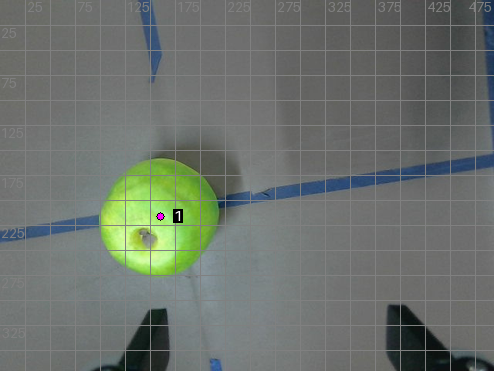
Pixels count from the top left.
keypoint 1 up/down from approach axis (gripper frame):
3.3 centimetres up
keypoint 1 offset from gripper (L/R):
6.8 centimetres left
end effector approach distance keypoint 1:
6.7 centimetres
